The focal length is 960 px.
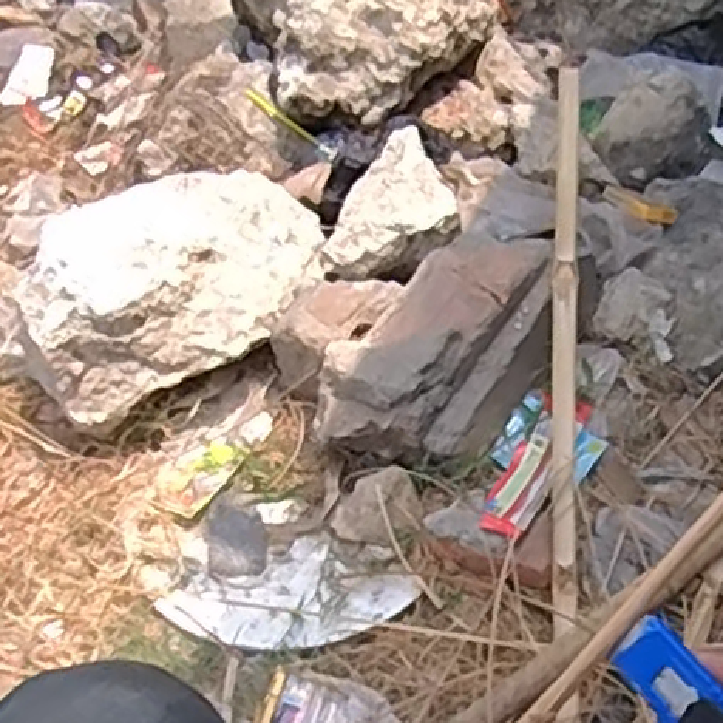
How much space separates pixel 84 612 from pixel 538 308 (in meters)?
0.572

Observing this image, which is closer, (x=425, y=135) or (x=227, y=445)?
(x=227, y=445)

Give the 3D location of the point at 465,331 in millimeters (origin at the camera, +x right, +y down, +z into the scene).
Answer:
(109, -31, 993)

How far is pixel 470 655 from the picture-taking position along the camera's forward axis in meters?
0.903

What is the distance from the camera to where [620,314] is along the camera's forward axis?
1.095m

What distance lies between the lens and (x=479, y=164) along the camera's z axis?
4.447ft

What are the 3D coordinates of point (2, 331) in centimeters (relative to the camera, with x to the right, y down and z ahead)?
(-43.1, -3.4, 121.1)

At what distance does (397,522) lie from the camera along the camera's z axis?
3.264ft

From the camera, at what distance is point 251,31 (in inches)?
59.15

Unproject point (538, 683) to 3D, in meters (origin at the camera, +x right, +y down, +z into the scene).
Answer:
(0.156, 0.285, 0.820)

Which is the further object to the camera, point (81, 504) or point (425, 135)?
point (425, 135)

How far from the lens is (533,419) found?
1.059 meters

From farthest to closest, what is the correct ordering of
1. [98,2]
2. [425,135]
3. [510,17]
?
[98,2] > [510,17] > [425,135]

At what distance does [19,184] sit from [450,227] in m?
0.715

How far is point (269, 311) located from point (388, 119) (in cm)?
35.9

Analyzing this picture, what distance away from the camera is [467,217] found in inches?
48.93

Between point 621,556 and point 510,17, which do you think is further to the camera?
point 510,17

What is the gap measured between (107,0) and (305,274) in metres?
0.911

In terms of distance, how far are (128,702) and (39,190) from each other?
1213mm

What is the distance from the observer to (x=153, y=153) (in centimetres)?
133.8

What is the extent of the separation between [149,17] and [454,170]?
0.698m

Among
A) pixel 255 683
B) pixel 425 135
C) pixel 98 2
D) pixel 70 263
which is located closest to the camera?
pixel 255 683

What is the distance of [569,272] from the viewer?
1.031 m
